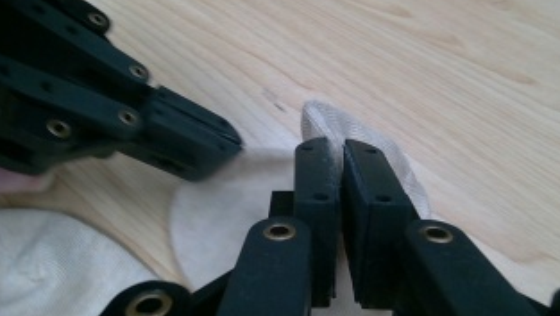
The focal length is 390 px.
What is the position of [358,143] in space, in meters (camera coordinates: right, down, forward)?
(0.021, -0.004, 0.102)

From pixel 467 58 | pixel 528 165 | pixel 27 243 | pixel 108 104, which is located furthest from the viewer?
pixel 467 58

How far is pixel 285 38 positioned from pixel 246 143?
0.259ft

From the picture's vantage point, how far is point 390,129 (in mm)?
190

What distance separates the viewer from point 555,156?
18.2cm

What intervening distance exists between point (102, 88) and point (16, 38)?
2.8 centimetres

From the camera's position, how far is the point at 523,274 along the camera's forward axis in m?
0.149

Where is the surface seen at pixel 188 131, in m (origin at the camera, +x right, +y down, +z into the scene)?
(-0.034, -0.010, 0.146)

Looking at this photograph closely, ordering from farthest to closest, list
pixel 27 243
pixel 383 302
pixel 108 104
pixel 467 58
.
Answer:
pixel 467 58 > pixel 27 243 > pixel 108 104 > pixel 383 302

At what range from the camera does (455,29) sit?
0.235 m

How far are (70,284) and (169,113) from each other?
0.074 meters

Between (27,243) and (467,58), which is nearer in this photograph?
(27,243)

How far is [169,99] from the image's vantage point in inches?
5.89

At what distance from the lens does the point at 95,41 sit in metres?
0.139

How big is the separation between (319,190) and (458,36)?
201 millimetres

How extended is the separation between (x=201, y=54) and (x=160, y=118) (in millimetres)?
91

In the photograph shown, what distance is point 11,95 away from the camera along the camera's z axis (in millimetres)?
108

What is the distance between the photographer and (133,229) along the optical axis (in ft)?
0.527

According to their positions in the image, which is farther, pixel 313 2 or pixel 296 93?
pixel 313 2

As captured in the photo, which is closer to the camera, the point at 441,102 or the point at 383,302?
the point at 383,302

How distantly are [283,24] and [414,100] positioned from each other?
0.092 meters

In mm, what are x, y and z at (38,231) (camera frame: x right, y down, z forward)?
(-95, 29, 158)

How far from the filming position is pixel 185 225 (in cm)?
16.2
